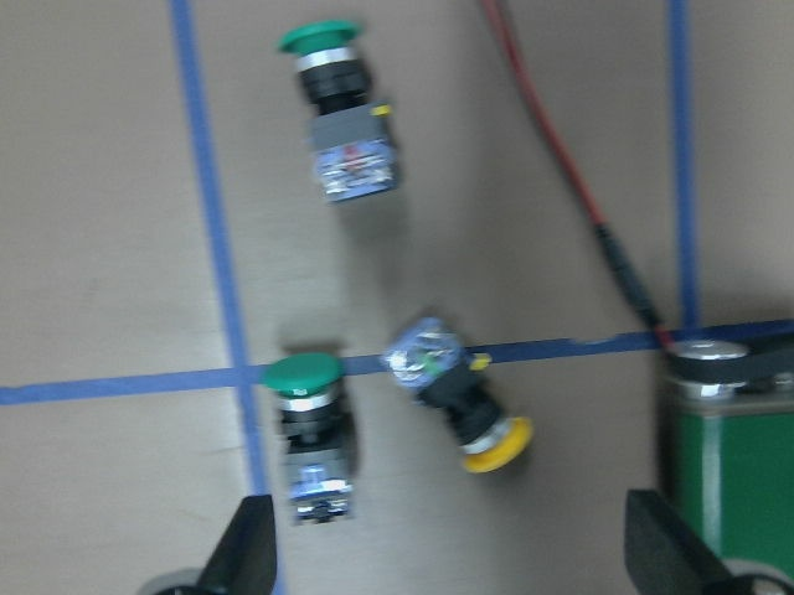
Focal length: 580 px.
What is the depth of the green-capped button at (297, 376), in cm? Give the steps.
True size ~ 3.7 cm
Opposite edges: (265, 384), (342, 365)
Size in the image = sqrt((342 - 265)**2 + (384 - 365)**2) = 79 px
Depth = focal length * true size / size in the image = 580 * 3.7 / 79 = 27.2 cm
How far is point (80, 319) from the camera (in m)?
0.297
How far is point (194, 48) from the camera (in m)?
0.279
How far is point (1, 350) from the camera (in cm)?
29.8
